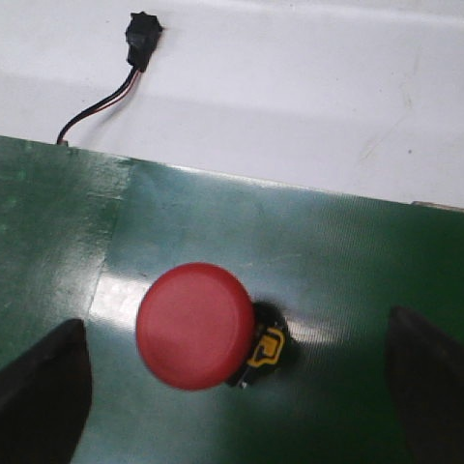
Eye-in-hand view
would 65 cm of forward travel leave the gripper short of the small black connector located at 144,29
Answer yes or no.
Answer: no
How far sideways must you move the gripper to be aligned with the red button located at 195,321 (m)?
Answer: 0.014 m left
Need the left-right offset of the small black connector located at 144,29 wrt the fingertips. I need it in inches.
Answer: 2.7 in left
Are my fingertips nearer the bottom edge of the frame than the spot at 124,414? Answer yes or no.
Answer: no
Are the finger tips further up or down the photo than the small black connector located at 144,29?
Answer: down
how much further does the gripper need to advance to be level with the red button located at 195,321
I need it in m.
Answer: about 0.021 m
